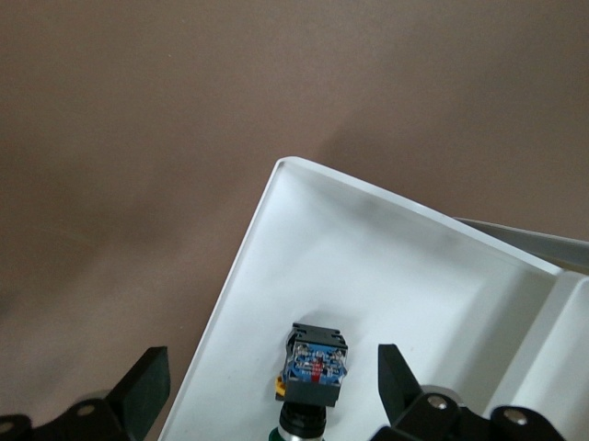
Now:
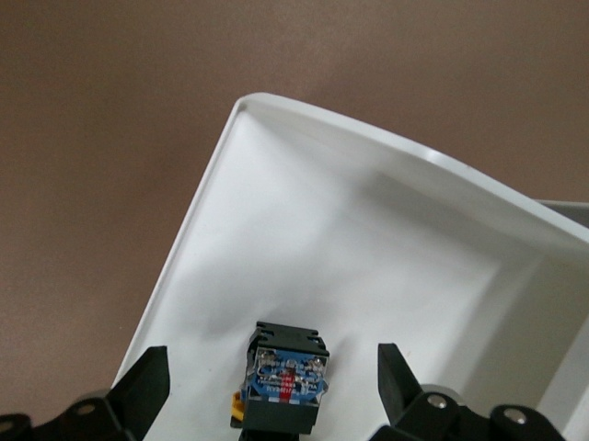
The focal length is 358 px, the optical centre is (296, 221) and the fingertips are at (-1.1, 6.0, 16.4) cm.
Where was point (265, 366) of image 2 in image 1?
[300, 355]
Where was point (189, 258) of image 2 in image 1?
[242, 277]
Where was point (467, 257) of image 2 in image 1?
[458, 273]
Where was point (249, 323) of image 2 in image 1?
[288, 324]
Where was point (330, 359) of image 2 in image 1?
[350, 351]
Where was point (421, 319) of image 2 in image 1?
[422, 321]
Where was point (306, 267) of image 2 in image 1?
[331, 281]
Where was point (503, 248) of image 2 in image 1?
[487, 266]
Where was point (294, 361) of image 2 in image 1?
[321, 352]
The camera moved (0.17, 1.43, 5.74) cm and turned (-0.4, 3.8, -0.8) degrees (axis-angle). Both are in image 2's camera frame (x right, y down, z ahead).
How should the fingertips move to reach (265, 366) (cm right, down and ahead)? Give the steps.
Same point in image 1: (300, 355)
Lens distortion: small
Without the rotation = (300, 355) rotated by (0.4, -3.8, 0.8) degrees = (274, 352)
Disparity in y = 352 - 366 = -14 px
Pixels from centre = 352 - 221 = 131 px
Depth = (focal length × move down - pixels from centre × move ahead) / disparity = (358 × 1.43 - 131 × 5.74) / (-14) = (511.94 - 751.94) / (-14) = -240 / (-14) = 17.1 cm
Right of the camera = (x - centre x) × depth / focal length = (265 - 296) × 17.1 / 358 = -1.5 cm
Down from the camera = (y - centre y) × depth / focal length = (366 - 221) × 17.1 / 358 = 6.9 cm
From the fingertips = (right, down, depth) - fingertips = (-1.5, 6.9, 17.1) - (-1.1, 6.0, 16.4) = (-0.4, 0.9, 0.7) cm
Between the fingers? maybe
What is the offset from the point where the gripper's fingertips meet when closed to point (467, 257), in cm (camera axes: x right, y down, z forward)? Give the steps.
Same point in image 1: (458, 273)
Lens distortion: small
Without the rotation = (458, 273) rotated by (0.4, -3.8, 0.8) degrees = (429, 271)
Disparity in x = 429 - 467 = -38 px
Pixels from centre = 429 - 296 = 133 px
Depth = (focal length × move right - pixels from centre × move ahead) / disparity = (358 × 0.17 - 133 × 5.74) / (-38) = (60.86 - 763.42) / (-38) = -702.56 / (-38) = 18.5 cm
Right of the camera = (x - centre x) × depth / focal length = (467 - 296) × 18.5 / 358 = 8.8 cm
Down from the camera = (y - centre y) × depth / focal length = (257 - 221) × 18.5 / 358 = 1.9 cm
From the fingertips = (right, down, depth) - fingertips = (8.8, 1.9, 18.5) - (-1.1, 6.0, 16.4) = (9.9, -4.1, 2.1) cm
Between the fingers? no
